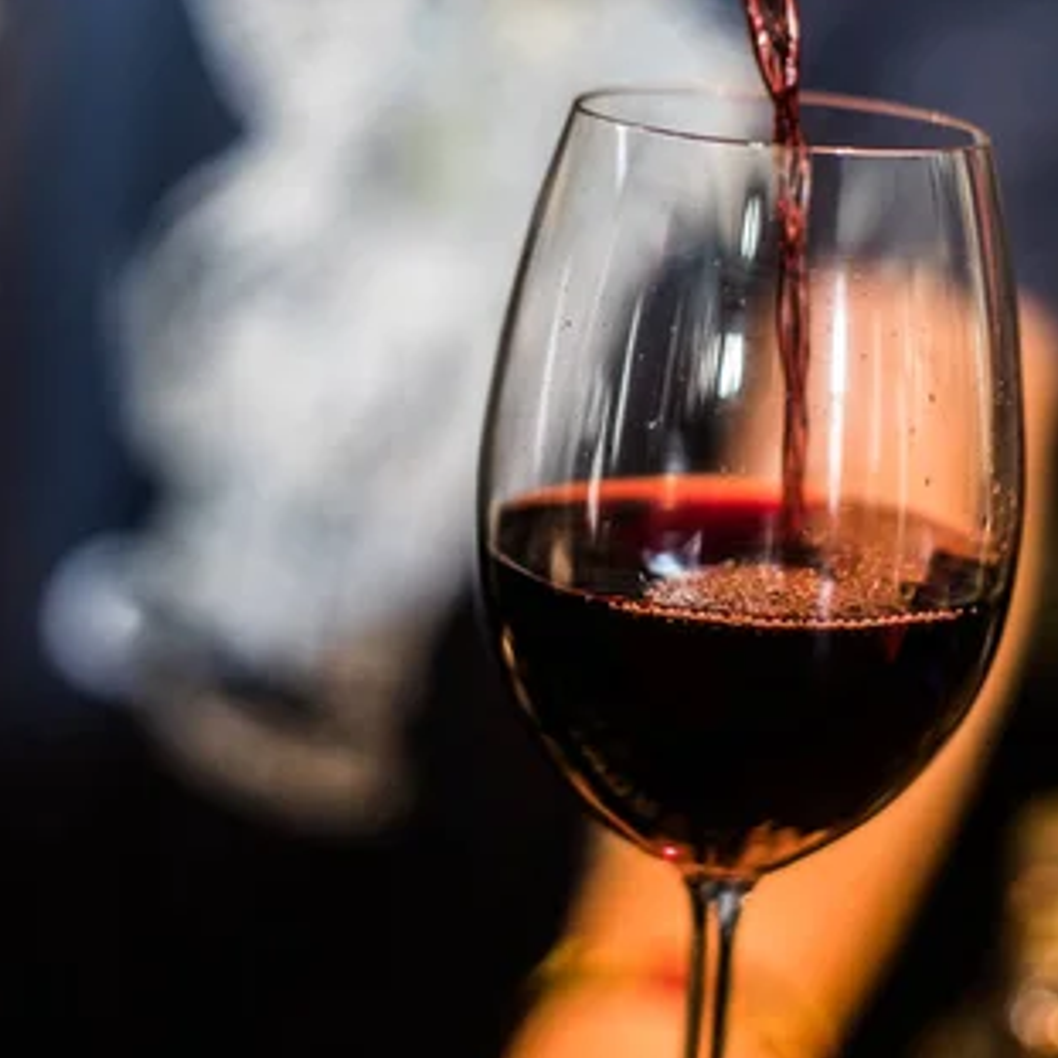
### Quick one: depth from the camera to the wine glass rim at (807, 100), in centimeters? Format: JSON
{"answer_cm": 64.9}

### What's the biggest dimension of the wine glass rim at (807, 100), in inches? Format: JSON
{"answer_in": 2.8}

